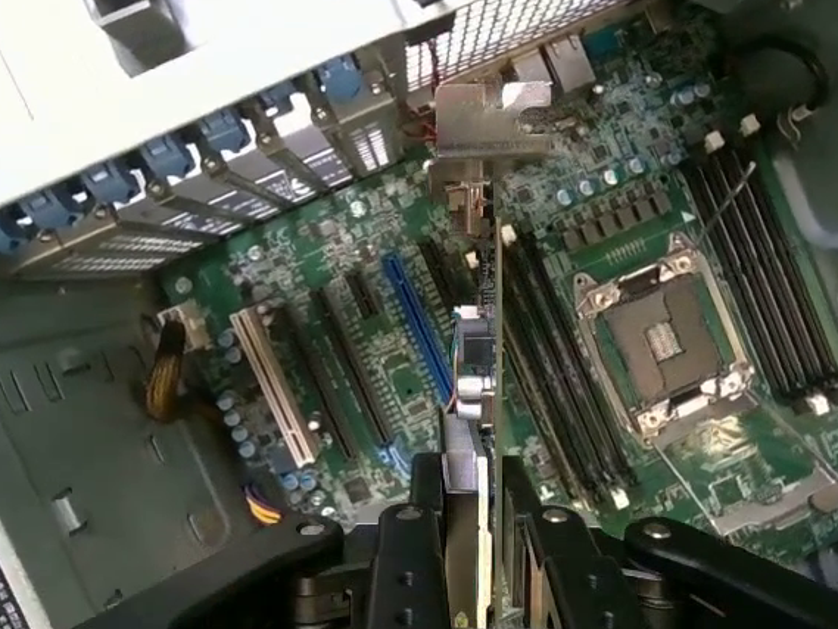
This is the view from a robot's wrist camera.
Is the width of the CPU socket larger than 50 mm?
=> Yes.
right or left: to end up in the horizontal centre of the frame, which way does the CPU socket move?
=> left
